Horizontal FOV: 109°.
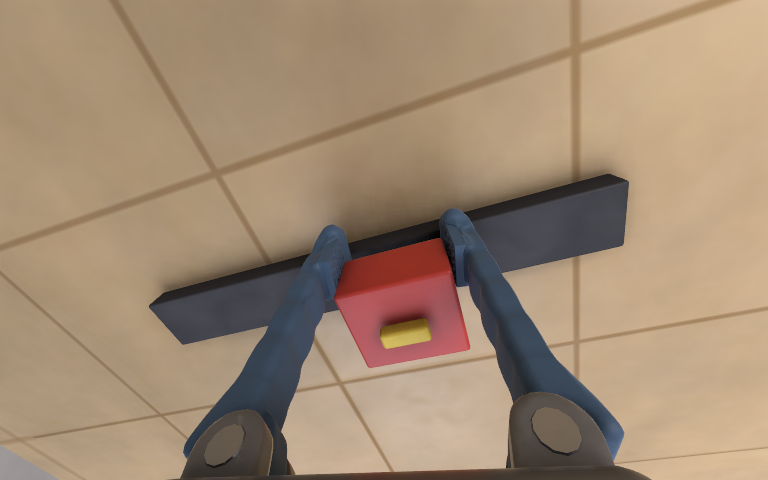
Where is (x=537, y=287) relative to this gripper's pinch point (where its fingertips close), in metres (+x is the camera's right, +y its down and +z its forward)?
(0.113, 0.036, 0.039)

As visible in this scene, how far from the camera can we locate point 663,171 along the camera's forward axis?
0.565 feet

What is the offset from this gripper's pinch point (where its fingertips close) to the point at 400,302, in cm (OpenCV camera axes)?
(0.2, 3.0, -3.9)

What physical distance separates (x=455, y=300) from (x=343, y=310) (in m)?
0.056

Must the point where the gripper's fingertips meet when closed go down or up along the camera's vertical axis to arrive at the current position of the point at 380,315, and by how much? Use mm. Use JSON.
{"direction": "down", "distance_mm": 38}

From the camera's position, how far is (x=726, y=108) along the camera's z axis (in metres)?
0.155

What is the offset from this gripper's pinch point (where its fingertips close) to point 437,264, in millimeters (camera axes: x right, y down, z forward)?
(20, 11, -41)

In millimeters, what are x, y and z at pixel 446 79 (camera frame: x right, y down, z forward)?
(34, -88, 154)

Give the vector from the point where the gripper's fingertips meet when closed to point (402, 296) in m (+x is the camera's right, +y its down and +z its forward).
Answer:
(0.003, 0.027, -0.041)

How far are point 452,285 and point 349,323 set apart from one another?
0.057 metres

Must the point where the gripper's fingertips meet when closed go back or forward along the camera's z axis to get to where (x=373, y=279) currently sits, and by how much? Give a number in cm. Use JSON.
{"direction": "back", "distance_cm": 3.5}

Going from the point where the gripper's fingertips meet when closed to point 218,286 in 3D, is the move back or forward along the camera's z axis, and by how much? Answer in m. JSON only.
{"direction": "forward", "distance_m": 0.030}

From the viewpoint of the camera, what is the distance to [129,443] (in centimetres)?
34.8

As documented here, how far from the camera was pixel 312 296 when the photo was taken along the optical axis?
5.07 inches

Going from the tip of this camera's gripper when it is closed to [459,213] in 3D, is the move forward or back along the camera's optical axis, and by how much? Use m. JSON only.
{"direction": "back", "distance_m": 0.018}

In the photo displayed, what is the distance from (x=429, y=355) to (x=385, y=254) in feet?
0.200

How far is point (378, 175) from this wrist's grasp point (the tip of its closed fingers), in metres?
0.044

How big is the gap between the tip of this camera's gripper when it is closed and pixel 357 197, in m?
0.040

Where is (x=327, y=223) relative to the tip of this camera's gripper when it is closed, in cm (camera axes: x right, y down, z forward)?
(-4.6, -1.3, 2.0)

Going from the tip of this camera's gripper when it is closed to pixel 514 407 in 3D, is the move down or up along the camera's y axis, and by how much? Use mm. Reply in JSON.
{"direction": "down", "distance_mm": 38}
